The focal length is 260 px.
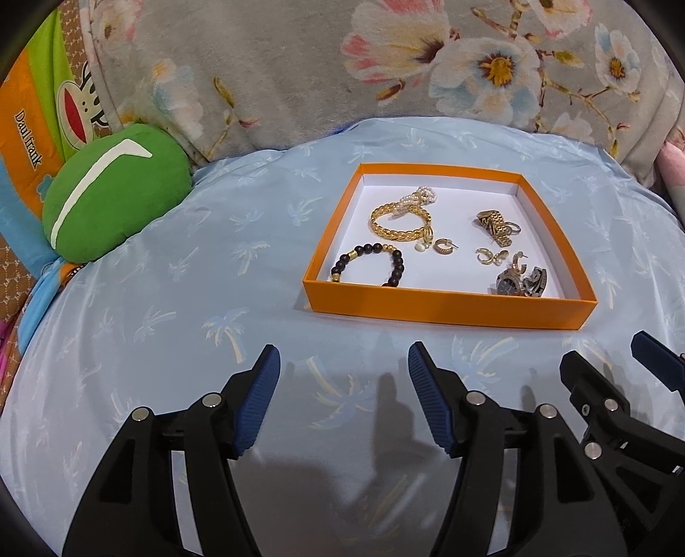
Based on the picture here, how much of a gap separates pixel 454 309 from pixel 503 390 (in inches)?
2.30

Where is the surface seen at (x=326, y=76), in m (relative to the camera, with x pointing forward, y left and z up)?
(0.343, 0.027, 0.334)

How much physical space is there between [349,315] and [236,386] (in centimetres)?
10.8

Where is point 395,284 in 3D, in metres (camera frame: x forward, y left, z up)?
(0.191, -0.039, -0.004)

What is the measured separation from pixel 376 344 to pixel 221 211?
286mm

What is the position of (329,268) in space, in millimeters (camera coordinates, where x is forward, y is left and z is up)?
(212, 11, 8)

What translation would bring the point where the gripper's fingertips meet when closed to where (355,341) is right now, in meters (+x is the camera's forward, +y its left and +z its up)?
(0.033, -0.008, -0.005)

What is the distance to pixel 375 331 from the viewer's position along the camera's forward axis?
16.6cm

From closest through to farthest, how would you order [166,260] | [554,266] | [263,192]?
1. [554,266]
2. [166,260]
3. [263,192]

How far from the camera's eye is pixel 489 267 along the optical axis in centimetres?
19.4

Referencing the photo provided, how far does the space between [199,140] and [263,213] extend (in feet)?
0.975

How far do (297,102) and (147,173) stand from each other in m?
0.303

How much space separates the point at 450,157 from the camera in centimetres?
32.0

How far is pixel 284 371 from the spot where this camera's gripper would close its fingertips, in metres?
0.048

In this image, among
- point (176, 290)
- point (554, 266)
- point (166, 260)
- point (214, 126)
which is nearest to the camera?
point (554, 266)

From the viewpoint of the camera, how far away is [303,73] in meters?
0.336

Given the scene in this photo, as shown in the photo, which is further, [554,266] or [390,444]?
[554,266]

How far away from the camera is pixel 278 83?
34.8cm

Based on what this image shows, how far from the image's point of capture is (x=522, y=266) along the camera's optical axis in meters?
0.188

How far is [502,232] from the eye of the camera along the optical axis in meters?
0.210

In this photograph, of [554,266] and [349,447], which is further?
[554,266]

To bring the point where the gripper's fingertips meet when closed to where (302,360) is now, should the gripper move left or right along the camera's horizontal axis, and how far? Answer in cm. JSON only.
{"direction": "left", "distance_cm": 2.5}

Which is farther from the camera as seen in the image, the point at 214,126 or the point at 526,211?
the point at 214,126

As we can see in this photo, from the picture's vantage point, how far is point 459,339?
151 mm

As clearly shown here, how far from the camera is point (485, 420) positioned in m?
0.062

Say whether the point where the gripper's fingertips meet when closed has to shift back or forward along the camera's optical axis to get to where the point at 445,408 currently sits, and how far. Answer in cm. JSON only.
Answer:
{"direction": "back", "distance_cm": 5.9}

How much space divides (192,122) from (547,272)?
0.595 m
